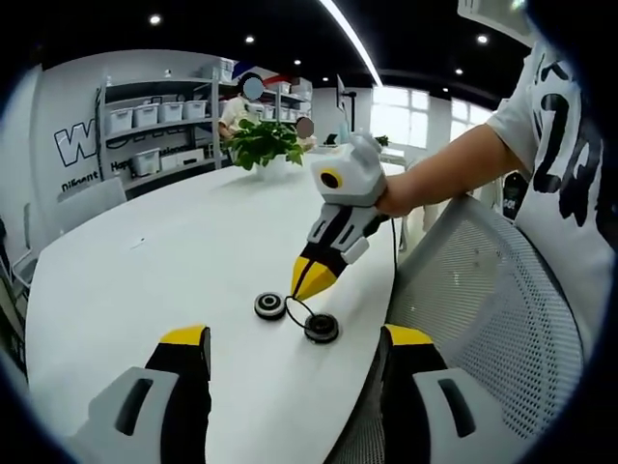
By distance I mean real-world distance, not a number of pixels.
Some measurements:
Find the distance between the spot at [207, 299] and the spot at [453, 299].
~13.9 in

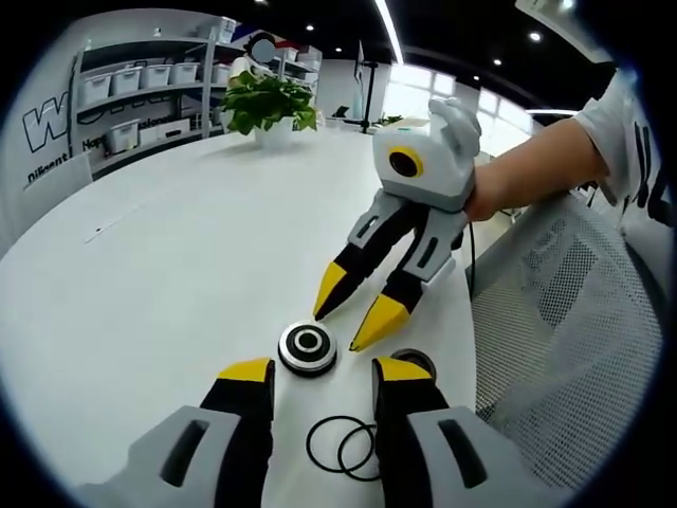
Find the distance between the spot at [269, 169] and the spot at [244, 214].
~9.7 in

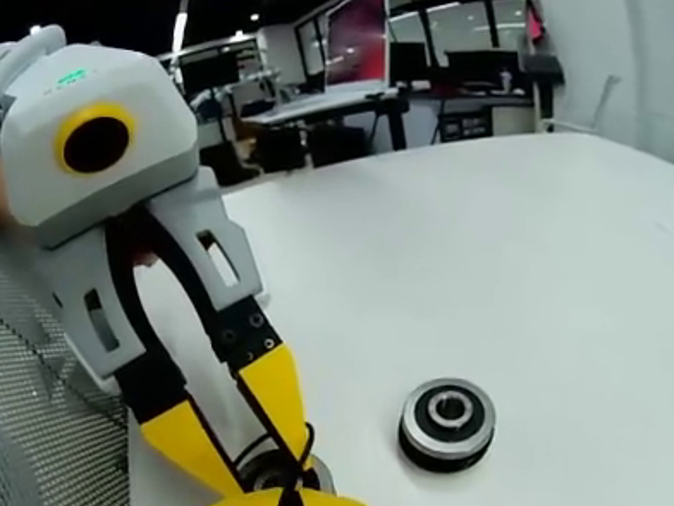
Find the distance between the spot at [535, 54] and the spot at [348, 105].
~79.3 in

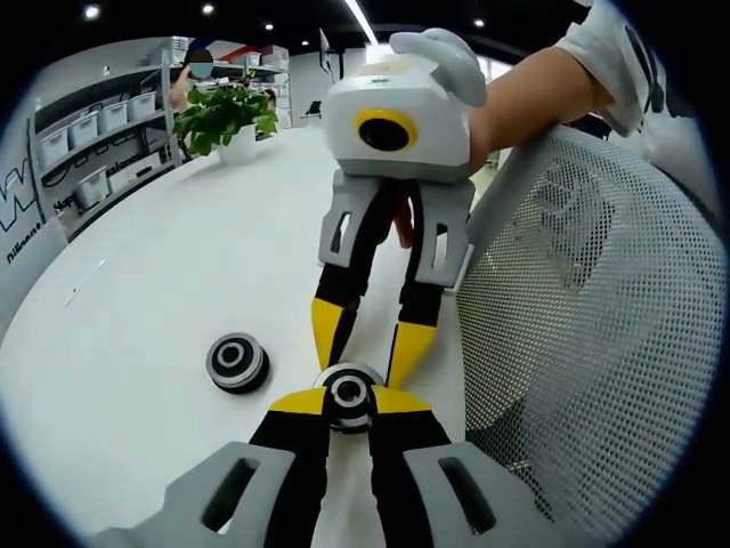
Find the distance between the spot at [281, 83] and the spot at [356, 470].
~187.6 in

